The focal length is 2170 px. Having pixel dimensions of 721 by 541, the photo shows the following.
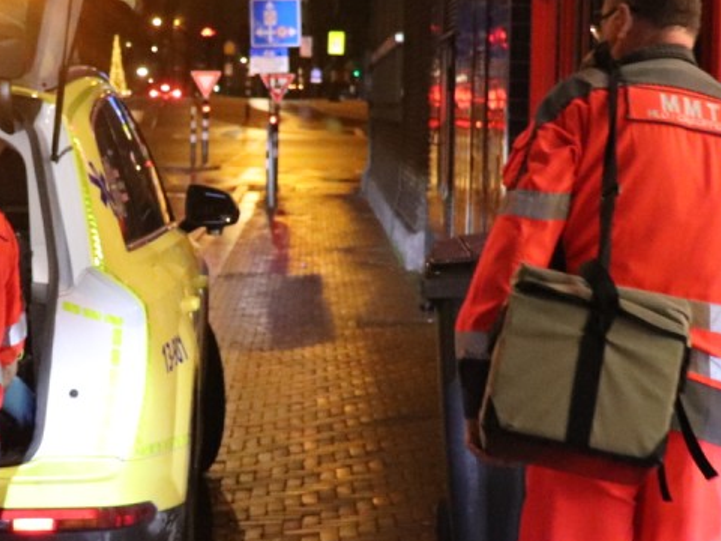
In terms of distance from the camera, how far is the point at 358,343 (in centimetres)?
1496

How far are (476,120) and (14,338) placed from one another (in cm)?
1029

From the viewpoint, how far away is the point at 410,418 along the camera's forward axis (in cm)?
1153

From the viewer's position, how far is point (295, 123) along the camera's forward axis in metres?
76.4

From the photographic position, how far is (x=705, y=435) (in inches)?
168

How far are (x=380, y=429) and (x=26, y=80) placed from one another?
529cm

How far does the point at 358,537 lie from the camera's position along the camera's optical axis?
8.39m

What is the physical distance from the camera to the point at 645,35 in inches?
177

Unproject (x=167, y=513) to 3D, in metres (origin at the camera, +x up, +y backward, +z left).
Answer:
(-0.62, -5.51, 0.49)

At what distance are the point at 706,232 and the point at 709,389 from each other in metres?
0.31

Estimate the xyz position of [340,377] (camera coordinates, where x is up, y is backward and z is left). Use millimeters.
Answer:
(-650, -13148, 125)

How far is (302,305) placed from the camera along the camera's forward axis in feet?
57.9

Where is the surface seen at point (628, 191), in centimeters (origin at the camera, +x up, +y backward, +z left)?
(15, -431, -52)

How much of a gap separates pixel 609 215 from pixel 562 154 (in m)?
0.16

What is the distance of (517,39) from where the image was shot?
12.6 m

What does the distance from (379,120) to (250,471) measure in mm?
22079

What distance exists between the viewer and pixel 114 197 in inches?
241
